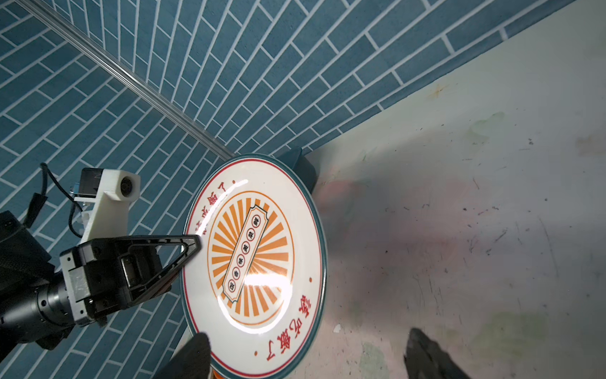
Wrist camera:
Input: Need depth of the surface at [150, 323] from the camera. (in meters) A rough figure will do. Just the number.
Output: 0.67
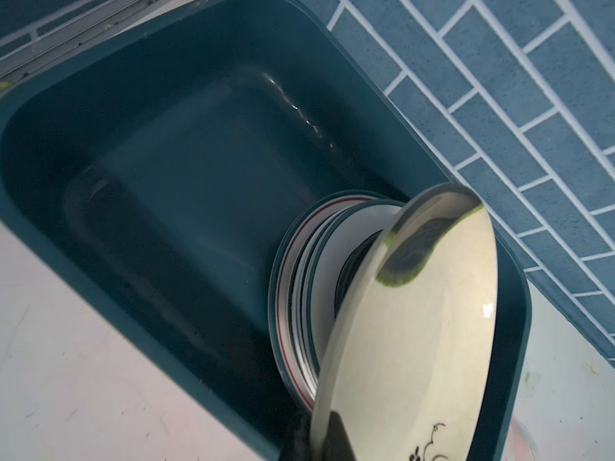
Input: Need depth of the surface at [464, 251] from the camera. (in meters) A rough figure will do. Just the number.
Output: 0.17
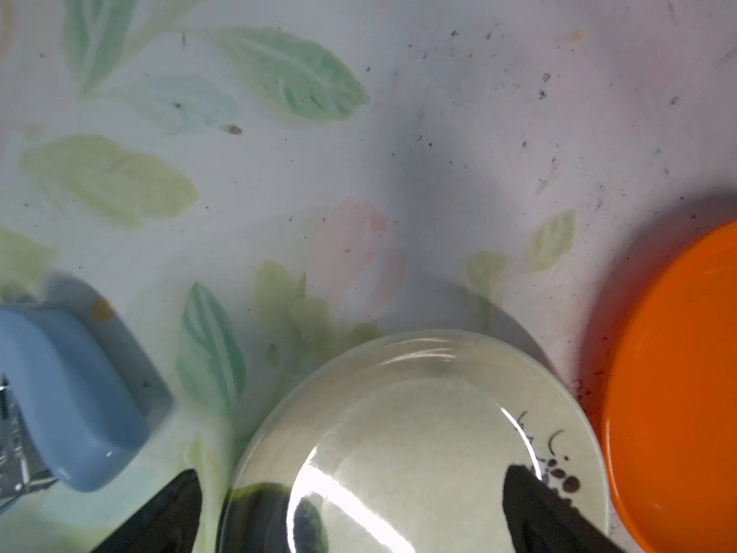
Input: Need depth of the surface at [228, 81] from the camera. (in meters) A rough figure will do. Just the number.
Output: 0.12
